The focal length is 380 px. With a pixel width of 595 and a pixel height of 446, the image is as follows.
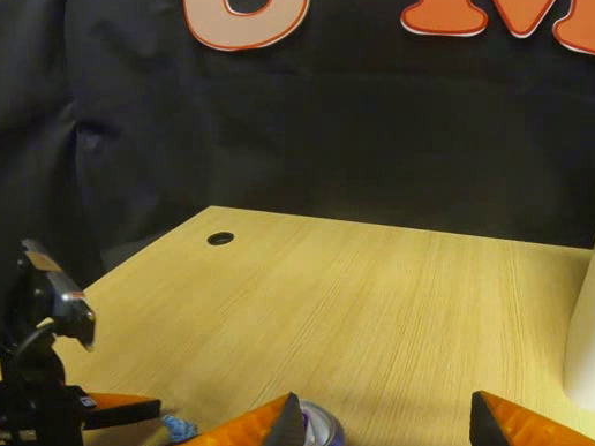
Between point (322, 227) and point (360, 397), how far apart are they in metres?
0.353

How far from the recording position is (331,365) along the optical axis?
1.206 ft

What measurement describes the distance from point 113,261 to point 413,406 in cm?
65.7

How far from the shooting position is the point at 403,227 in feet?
1.911

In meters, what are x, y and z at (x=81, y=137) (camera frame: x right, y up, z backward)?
(-0.421, 0.183, -0.600)

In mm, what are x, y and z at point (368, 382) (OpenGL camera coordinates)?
(66, -184, -340)

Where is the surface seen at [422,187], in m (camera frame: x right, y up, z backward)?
(0.183, 0.062, -0.522)

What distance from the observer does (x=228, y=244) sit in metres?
0.613

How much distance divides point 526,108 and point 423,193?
0.686 ft

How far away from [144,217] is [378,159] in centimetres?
48.7

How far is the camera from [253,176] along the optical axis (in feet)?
2.128

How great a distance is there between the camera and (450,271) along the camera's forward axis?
47.9 cm

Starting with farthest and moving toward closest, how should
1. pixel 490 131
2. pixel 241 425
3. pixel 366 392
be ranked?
pixel 490 131, pixel 366 392, pixel 241 425

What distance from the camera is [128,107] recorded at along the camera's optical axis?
62.8 cm

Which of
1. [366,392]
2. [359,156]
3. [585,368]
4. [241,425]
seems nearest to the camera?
[241,425]

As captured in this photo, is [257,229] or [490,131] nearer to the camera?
[490,131]

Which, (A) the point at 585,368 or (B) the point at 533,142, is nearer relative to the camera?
(A) the point at 585,368

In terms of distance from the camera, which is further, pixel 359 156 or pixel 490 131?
pixel 359 156

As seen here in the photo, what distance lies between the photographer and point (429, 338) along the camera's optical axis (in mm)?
384

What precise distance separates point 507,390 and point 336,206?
41.7cm

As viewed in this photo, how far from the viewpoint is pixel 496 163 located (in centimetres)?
44.7

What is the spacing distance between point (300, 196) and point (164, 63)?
374 mm

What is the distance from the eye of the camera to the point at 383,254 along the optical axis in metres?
0.535
